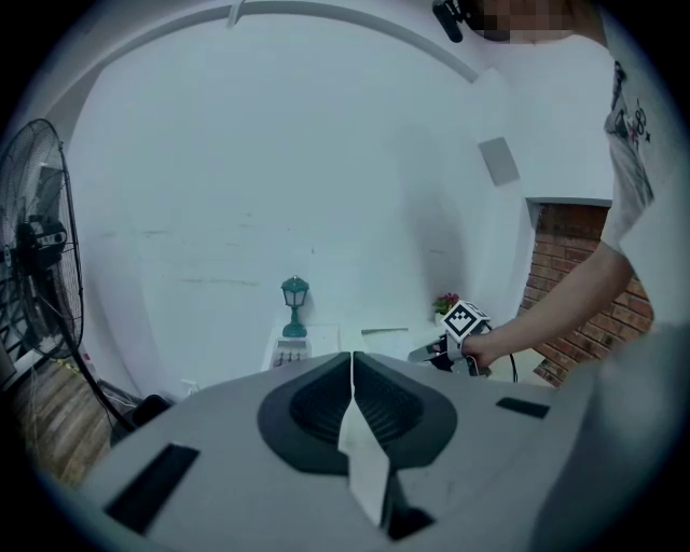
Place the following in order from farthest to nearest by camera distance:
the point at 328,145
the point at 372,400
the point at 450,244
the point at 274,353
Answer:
the point at 450,244, the point at 328,145, the point at 274,353, the point at 372,400

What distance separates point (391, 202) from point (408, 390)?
21.84 inches

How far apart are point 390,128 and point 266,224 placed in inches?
21.04

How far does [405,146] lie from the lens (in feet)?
1.560

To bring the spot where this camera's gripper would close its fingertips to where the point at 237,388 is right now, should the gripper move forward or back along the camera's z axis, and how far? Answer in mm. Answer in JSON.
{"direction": "back", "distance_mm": 52}

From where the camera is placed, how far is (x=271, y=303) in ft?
1.610

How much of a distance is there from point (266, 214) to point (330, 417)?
1.621 feet

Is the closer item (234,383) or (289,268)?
(234,383)

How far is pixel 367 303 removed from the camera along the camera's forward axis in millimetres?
575

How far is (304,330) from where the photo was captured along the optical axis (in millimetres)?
484

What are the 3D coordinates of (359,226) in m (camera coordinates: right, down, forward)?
(0.038, -0.153, 0.506)

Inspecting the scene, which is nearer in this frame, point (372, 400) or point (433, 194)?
point (372, 400)

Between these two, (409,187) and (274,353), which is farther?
(409,187)

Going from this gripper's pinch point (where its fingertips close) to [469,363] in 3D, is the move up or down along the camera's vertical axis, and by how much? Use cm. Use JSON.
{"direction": "down", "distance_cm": 12.6}

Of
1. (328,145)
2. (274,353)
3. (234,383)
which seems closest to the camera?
(234,383)

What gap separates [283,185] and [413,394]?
52.6cm

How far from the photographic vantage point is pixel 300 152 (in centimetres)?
40.9

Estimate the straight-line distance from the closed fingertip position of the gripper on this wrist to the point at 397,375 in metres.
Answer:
0.040

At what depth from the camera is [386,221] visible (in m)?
0.524

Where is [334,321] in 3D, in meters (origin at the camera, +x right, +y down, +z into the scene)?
(-0.045, 0.167, 0.561)

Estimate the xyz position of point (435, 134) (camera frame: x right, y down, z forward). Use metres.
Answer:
(0.352, -0.567, 0.486)

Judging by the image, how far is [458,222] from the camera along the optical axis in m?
0.603

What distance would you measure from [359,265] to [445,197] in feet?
1.485

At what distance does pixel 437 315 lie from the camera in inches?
24.02

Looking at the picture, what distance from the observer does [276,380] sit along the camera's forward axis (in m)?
0.070

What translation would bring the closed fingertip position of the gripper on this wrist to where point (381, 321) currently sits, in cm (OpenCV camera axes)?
(12.2, 13.0, 50.1)

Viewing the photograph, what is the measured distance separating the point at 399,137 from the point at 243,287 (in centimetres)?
73.5
